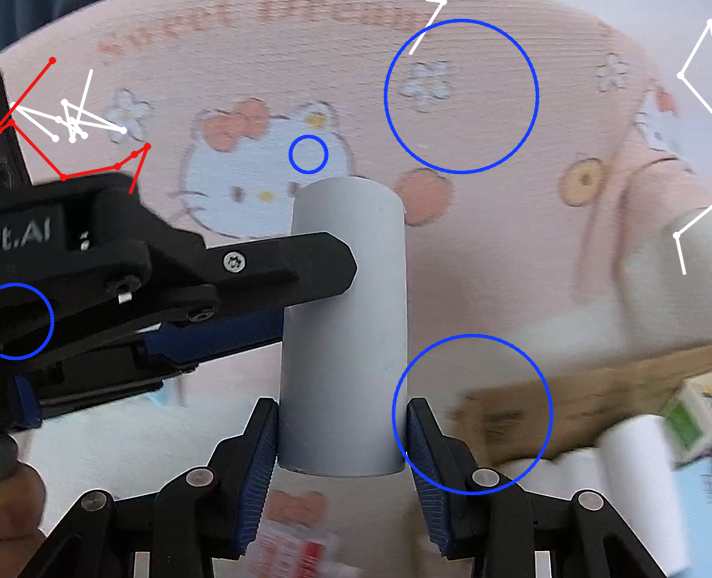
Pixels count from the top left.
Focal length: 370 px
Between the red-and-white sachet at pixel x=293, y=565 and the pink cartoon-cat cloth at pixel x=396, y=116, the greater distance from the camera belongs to the pink cartoon-cat cloth.
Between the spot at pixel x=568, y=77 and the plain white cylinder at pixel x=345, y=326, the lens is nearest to the plain white cylinder at pixel x=345, y=326.
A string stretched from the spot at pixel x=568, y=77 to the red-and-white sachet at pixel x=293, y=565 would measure 546 millimetres.
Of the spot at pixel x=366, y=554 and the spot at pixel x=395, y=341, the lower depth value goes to the spot at pixel x=395, y=341.
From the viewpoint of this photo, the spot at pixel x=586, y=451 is 195 millimetres away.
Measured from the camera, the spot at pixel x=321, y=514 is 298 millimetres away.
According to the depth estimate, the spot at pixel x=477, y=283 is 418 millimetres from the camera.
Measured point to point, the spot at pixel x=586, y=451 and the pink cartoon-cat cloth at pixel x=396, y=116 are 344 millimetres apart.
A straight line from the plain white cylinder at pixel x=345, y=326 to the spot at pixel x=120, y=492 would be 359 millimetres long.
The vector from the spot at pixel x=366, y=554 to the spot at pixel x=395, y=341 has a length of 267 millimetres.
